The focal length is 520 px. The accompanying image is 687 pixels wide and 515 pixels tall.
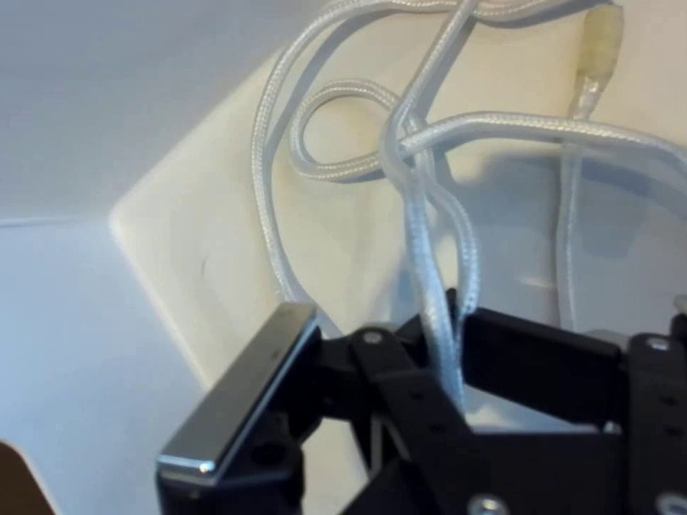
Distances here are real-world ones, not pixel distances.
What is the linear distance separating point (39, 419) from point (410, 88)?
197mm

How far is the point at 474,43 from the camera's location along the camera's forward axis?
0.679 ft

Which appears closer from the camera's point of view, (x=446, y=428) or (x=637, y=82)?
(x=446, y=428)

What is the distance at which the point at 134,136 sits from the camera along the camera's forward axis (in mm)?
261

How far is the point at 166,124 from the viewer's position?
10.28 inches

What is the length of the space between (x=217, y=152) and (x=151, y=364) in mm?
109

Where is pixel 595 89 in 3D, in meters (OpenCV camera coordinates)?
(0.093, -0.062, 0.189)

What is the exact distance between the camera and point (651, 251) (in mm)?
186

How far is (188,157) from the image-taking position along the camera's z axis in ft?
0.880

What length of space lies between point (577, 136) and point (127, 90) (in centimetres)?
18.7

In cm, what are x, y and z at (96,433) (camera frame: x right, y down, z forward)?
(-10.3, 7.4, 22.4)

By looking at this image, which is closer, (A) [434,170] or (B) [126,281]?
(A) [434,170]

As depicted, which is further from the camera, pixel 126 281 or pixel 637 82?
pixel 126 281

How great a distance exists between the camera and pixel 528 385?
0.135m

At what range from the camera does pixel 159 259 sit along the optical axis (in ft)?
0.910

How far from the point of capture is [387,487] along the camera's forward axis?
82 millimetres

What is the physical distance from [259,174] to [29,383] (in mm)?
129

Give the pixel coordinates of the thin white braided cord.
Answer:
[423, 244]
